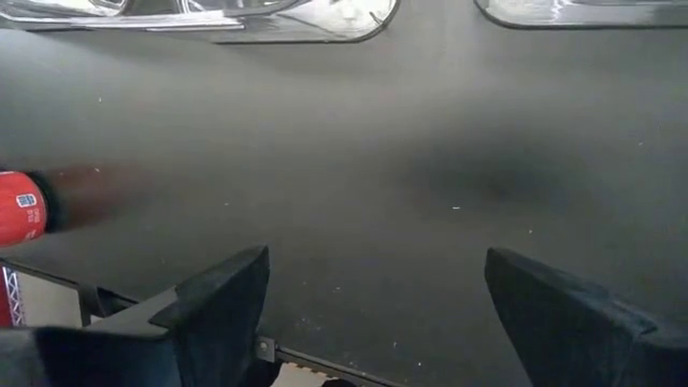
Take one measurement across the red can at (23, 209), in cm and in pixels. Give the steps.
Physical size ~ 6.0 cm
Edges: (23, 174), (23, 241)
Size in the image = 241 - 174 = 67 px
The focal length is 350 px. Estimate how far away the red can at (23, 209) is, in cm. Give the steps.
Depth = focal length * physical size / size in the image = 350 * 6.0 / 67 = 31.3 cm
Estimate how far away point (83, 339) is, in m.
0.040
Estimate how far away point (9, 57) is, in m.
0.298
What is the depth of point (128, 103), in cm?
26.6
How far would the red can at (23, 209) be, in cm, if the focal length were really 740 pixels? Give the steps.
Depth = focal length * physical size / size in the image = 740 * 6.0 / 67 = 66.3 cm
